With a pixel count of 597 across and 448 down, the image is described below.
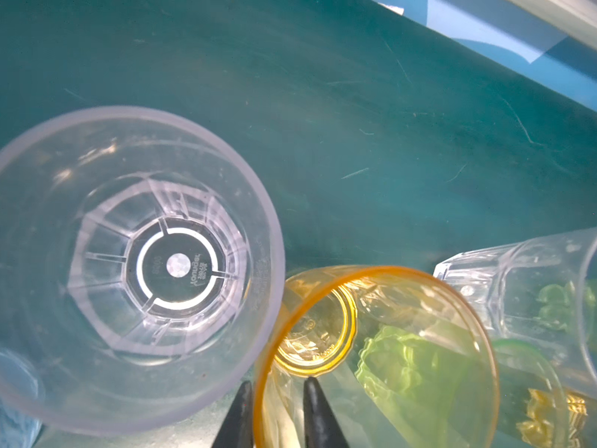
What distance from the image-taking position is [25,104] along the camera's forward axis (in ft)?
0.44

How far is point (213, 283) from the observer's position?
151 millimetres

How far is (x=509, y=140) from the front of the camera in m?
0.26

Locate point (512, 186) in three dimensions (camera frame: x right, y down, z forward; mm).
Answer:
(193, -31, 250)

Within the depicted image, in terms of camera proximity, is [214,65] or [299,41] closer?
[214,65]

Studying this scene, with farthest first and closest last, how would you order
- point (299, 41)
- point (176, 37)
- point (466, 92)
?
point (466, 92)
point (299, 41)
point (176, 37)

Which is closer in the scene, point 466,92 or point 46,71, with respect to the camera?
point 46,71

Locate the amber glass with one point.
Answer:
[375, 357]

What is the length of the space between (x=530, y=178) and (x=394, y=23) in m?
0.18

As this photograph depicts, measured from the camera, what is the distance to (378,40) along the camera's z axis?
22.4 centimetres

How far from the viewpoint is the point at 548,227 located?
258 mm

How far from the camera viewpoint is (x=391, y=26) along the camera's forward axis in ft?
0.76

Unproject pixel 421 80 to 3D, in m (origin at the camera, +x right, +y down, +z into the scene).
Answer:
(0.102, -0.112, 0.233)

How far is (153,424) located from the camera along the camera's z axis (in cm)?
6.2

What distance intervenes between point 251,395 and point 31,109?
0.610 ft

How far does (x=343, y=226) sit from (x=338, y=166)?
0.04m

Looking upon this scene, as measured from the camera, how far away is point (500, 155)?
25.0 centimetres

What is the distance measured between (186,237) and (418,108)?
0.688ft
